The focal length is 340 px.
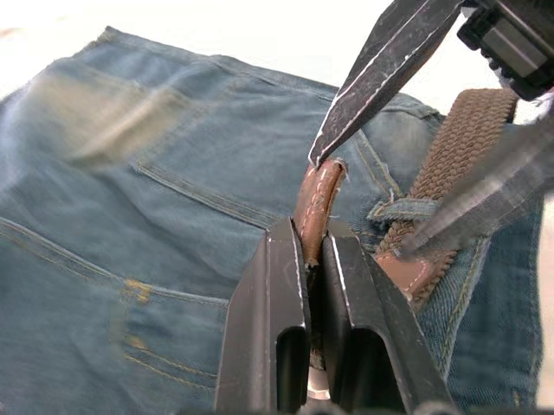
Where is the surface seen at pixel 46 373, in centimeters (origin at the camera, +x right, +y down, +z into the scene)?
(-11.4, 8.3, 16.8)

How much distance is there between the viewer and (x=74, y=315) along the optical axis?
0.185 meters

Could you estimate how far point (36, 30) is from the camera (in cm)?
51.7

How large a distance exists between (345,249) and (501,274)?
15.5cm

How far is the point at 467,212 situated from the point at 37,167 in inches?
10.73

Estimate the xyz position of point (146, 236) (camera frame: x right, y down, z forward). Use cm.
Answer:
(-8.3, 1.9, 22.0)

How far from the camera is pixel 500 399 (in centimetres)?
15.1

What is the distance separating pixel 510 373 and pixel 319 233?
0.144m

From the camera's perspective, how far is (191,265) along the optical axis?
20.3 cm

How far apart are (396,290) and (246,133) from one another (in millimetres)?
229

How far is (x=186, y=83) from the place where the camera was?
0.332 meters

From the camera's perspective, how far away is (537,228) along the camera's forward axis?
0.652ft

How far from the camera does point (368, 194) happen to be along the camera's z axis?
0.224 metres

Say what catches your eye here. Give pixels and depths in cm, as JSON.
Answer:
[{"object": "braided belt", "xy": [458, 146], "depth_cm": 20.9}]

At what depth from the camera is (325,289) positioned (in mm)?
72

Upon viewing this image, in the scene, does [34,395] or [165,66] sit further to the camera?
[165,66]

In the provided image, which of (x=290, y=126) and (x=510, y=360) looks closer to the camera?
(x=510, y=360)

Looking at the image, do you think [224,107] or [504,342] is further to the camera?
[224,107]
